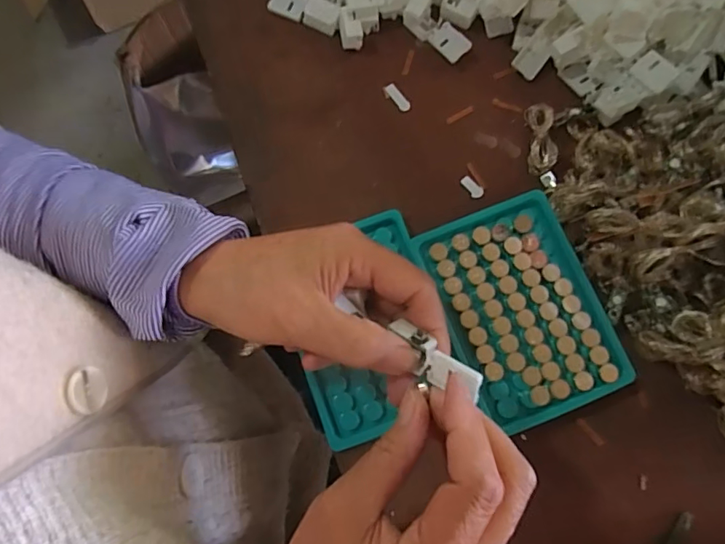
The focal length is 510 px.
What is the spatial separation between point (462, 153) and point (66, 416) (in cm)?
28.4

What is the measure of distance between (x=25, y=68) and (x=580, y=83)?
1.461m

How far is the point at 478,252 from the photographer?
324 mm

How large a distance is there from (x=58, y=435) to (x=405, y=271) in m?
0.173

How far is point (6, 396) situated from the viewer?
209mm

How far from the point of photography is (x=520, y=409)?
0.310m

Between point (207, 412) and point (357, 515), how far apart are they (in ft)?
0.525

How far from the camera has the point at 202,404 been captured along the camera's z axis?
34.0 centimetres

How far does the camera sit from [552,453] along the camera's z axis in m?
0.320

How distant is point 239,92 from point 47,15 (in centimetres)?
123.8

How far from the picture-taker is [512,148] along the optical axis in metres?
0.364

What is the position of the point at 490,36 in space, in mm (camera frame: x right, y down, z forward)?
(96, -177, 383)

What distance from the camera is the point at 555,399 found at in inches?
11.98

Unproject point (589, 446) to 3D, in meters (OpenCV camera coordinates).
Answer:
(0.143, 0.110, 0.322)

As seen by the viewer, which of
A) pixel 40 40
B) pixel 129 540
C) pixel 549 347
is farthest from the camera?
pixel 40 40

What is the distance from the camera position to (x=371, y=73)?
375 millimetres

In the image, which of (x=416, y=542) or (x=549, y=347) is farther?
(x=549, y=347)

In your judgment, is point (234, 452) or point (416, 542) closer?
point (416, 542)

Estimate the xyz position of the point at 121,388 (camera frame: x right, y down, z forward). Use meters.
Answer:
(-0.126, 0.061, 0.267)

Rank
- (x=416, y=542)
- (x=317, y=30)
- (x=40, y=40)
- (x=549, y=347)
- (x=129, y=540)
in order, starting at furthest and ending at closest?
1. (x=40, y=40)
2. (x=317, y=30)
3. (x=549, y=347)
4. (x=129, y=540)
5. (x=416, y=542)

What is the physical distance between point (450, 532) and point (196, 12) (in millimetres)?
386

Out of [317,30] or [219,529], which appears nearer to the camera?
[219,529]

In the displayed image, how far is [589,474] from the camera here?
0.318 metres
